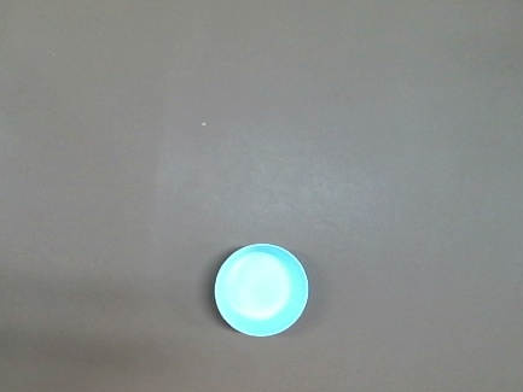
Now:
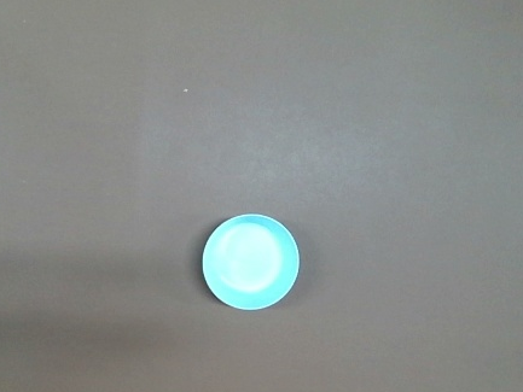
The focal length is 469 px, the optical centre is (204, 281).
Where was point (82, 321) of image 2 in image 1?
[93, 342]
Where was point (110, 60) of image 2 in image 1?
[133, 94]
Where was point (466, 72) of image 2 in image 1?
[469, 117]
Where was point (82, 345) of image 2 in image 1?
[92, 366]
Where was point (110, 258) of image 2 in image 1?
[124, 282]
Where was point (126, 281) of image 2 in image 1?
[138, 305]
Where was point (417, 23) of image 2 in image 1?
[423, 70]
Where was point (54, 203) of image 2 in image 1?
[72, 226]
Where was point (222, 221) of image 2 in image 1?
[235, 249]
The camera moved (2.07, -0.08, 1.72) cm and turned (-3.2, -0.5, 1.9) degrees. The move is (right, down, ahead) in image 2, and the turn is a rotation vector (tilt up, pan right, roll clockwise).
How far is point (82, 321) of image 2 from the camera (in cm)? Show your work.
Same point in image 1: (93, 342)
Lens distortion: small
Without the rotation = (93, 342) rotated by (3.2, 0.5, -1.9) degrees = (100, 319)
Shift in x = 100 − 82 = 18 px
Pixels from centre = 100 − 204 = -104 px
Depth = (focal length × move right − pixels from centre × move ahead) ÷ shift = (469 × 2.07 − (-104) × 1.72) ÷ 18 = (970.83 − (-178.88)) ÷ 18 = 1149.71 ÷ 18 = 63.9 cm
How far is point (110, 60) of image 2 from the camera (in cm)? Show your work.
Same point in image 1: (133, 94)
Lens distortion: small
Without the rotation = (133, 94) rotated by (3.2, 0.5, -1.9) degrees = (129, 66)
Shift in x = 129 − 110 = 19 px
Pixels from centre = 129 − 204 = -75 px
Depth = (focal length × move right − pixels from centre × move ahead) ÷ shift = (469 × 2.07 − (-75) × 1.72) ÷ 19 = (970.83 − (-129)) ÷ 19 = 1099.83 ÷ 19 = 57.9 cm
